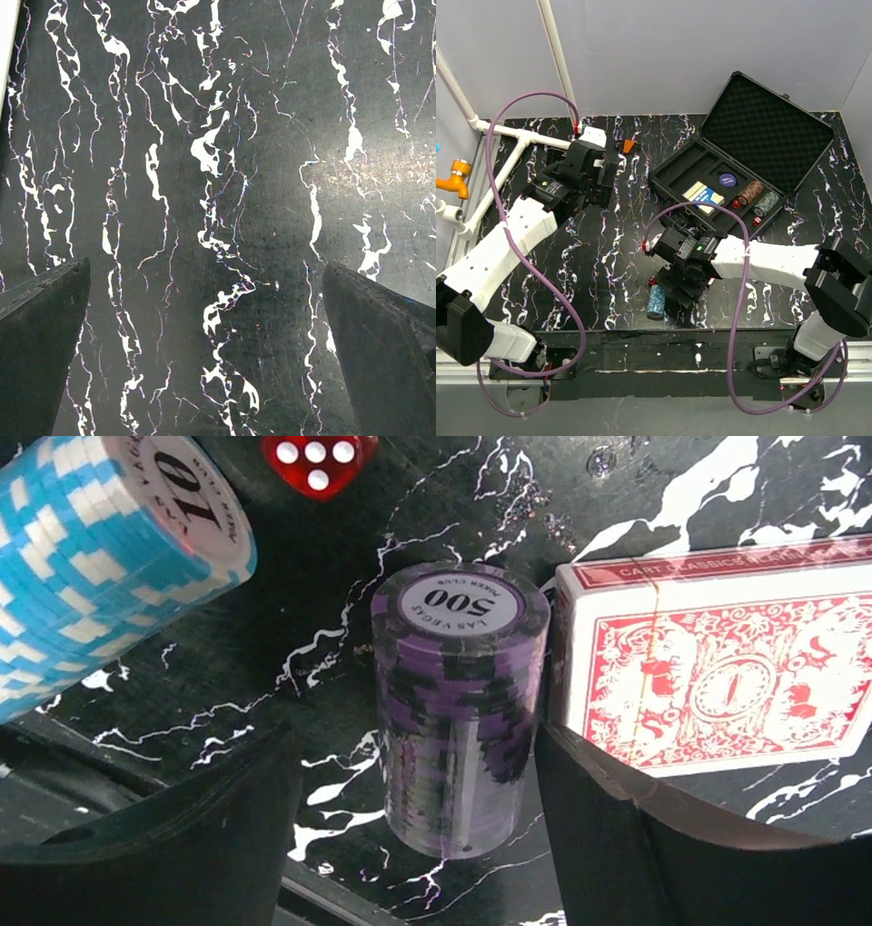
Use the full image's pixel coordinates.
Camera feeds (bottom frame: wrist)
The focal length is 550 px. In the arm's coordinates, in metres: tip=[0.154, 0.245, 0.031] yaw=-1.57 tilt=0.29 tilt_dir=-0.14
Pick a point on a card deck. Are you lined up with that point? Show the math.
Card deck: pixel (748, 655)
Where the gripper would land: (419, 730)
Offset right in the image: about 0.084 m
Offset up in the image: about 0.023 m
Image right, in the arm's axes = (cos(yaw), sin(yaw)) = (cos(-1.57), sin(-1.57)) = (0.001, -1.000)
Image up, in the arm's axes = (-sin(yaw), cos(yaw)) = (1.000, 0.001)
Move = offset right * image right + offset up * image up = 0.084 * (0.001, -1.000) + 0.023 * (1.000, 0.001) = (0.023, -0.084) m
New position = tip + move = (0.154, 0.245) + (0.023, -0.084) = (0.177, 0.161) m
Distance to move = sqrt(0.023^2 + (-0.084)^2) = 0.087 m
Lined up (within 0.02 m)? 0.087 >= 0.02, so no
